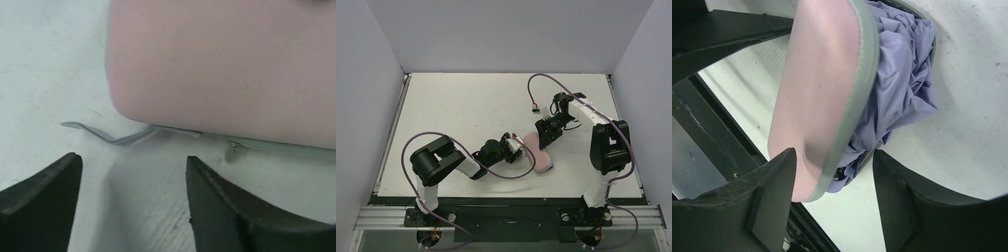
Input: How much does the wrist need to advance for the fingertips to be even with the thin grey zipper strip at [127, 139]? Give it in cm. Just the number.
Output: 3.2
Input: Where does the thin grey zipper strip at [127, 139] sit laterally compared with the fingertips? Give it in cm. Just the number. Count right as positive.
Output: -0.4
